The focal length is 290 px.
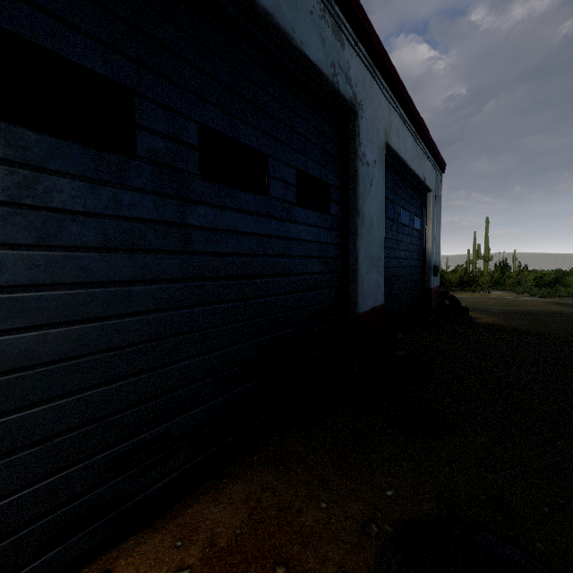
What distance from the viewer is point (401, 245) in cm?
560

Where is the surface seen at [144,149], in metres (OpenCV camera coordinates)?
(-0.76, -0.73, 1.54)

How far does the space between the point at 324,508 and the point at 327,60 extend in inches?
143

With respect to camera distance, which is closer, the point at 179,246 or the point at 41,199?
the point at 41,199

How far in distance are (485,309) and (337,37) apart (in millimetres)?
11534

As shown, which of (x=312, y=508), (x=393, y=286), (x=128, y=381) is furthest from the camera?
(x=393, y=286)

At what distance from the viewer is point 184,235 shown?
5.75 feet

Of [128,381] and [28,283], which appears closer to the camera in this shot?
[28,283]

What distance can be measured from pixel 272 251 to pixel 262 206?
0.37 meters

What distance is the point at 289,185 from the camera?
102 inches

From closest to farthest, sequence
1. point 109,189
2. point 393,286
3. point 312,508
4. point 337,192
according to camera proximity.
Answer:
point 109,189 < point 312,508 < point 337,192 < point 393,286

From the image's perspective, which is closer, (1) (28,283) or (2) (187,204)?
(1) (28,283)

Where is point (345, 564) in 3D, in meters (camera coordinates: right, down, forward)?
(0.29, 1.36, 1.40)

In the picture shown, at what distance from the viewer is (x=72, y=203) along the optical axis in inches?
50.8

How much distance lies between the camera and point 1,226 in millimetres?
1107

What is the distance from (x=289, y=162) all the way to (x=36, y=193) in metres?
1.91

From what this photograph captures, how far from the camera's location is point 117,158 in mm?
1435

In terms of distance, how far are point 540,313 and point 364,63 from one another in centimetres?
1053

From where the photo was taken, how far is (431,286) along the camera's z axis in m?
7.28

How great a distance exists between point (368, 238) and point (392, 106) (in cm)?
225

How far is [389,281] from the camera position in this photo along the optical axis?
200 inches

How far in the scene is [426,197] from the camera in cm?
706

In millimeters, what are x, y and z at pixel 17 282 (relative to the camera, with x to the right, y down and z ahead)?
(-1079, -16, 1149)
